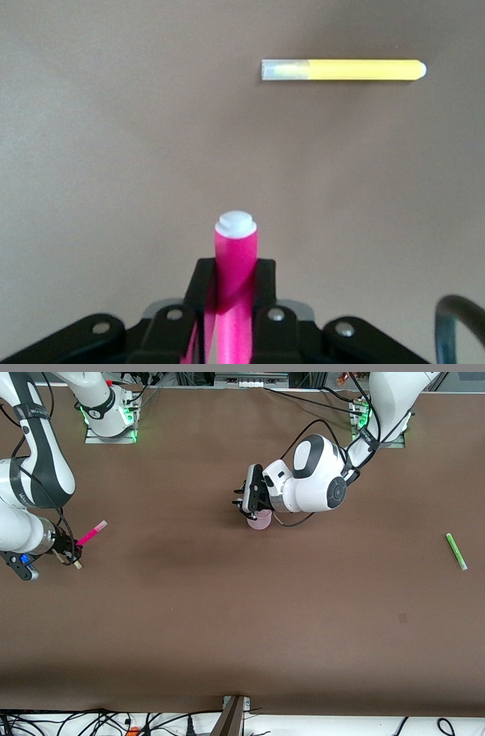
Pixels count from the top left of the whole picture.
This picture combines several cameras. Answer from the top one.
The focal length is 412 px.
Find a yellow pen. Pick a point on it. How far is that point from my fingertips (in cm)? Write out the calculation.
Where the fingertips would meet: at (237, 285), depth ≈ 16.4 cm
Yellow pen: at (342, 70), depth ≈ 31.8 cm
Ahead = object depth − fingertip depth = 31.8 − 16.4 = 15.4 cm
Right of the fingertips ≈ 7.1 cm
Down from the fingertips ≈ -11.0 cm
Straight-line distance = √(ahead² + right² + down²) = √(15.4² + 7.1² + (-11.0)²) = 20.2 cm
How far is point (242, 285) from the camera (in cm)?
14.9
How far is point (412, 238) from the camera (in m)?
0.380
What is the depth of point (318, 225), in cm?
35.8
